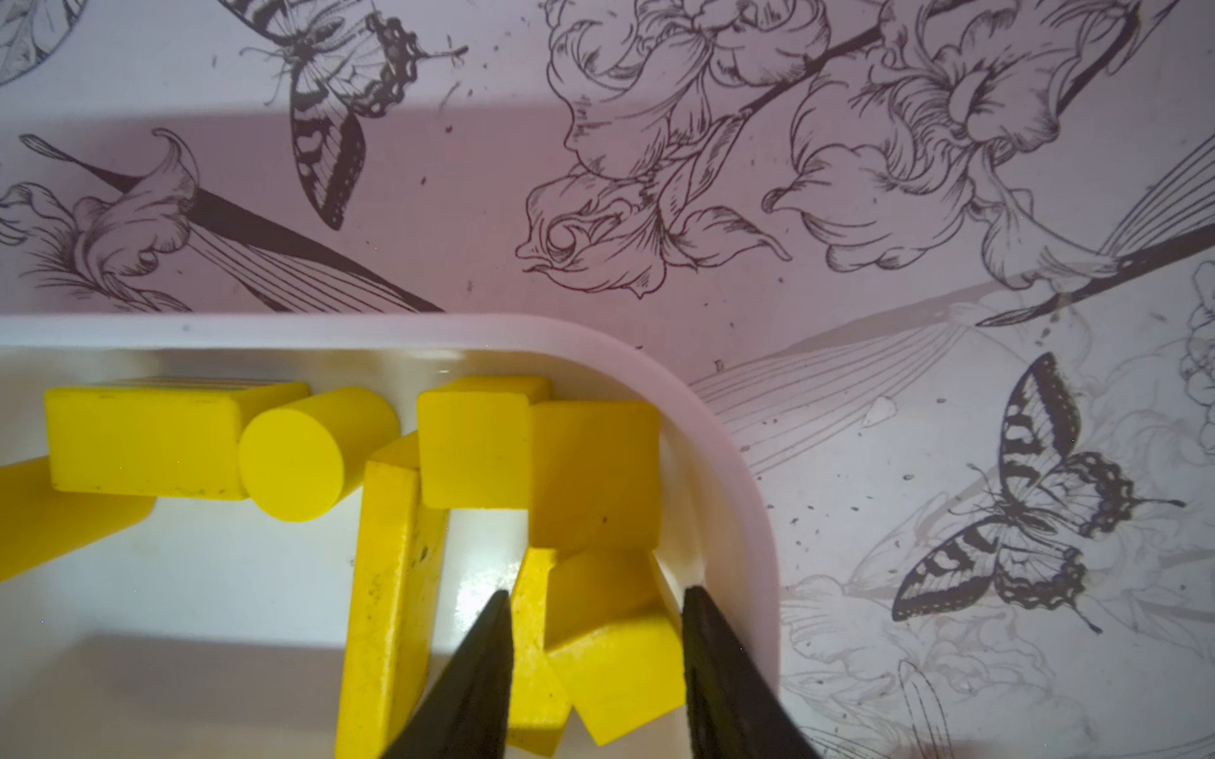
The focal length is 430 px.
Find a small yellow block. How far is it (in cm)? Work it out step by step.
Location: (597, 507)
Edge pixels: (534, 475), (659, 476)
Size in the image = √((659 - 534)² + (476 - 475)²) = 125 px
Physical size ≈ 2.8 cm
Distance = focal length · physical size / size in the image = 430 · 2.8 / 125 = 9.6 cm
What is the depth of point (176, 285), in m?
0.14
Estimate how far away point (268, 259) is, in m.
0.14
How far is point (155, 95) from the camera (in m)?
0.14
